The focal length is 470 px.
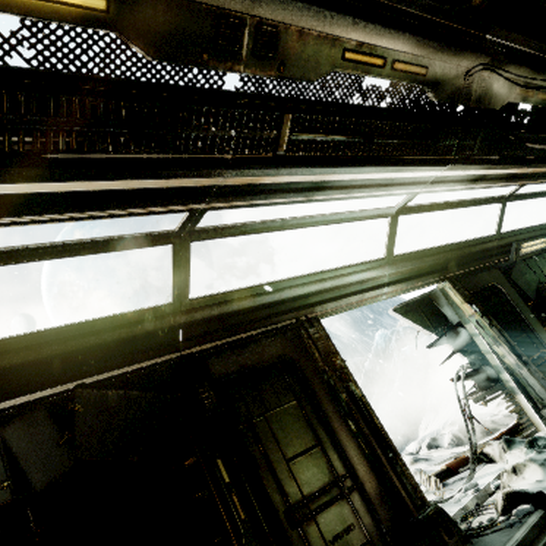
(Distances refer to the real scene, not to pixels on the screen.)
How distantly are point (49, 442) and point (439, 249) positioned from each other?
21.5 ft

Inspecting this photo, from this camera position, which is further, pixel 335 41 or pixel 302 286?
pixel 302 286

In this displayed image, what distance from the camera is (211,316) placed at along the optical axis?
481cm

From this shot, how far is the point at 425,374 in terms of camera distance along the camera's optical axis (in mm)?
22457

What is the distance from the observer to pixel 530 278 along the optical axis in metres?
10.2

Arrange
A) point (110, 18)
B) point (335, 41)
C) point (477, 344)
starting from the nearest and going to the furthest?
1. point (110, 18)
2. point (335, 41)
3. point (477, 344)

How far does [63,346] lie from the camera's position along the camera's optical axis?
368cm

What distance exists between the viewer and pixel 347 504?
4.91 m

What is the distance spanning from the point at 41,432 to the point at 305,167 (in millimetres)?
3206

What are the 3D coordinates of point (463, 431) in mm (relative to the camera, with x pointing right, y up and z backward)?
(4472, -3843, -12298)

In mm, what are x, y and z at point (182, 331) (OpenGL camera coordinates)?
(-923, -584, -4571)

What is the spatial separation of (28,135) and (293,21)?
7.22ft

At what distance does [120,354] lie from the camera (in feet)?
13.5

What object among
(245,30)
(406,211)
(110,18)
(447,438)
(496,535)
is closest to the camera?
(110,18)

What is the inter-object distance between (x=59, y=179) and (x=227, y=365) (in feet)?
9.15

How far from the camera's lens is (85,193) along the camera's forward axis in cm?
307

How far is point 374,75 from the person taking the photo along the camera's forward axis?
4.57m

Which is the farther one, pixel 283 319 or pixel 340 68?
pixel 283 319

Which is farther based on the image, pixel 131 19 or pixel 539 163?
pixel 539 163

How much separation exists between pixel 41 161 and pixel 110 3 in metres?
1.01

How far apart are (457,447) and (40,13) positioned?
12.6 m

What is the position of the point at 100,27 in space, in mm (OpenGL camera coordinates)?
(-1019, 1443, -2621)

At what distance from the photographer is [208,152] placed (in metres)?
3.53
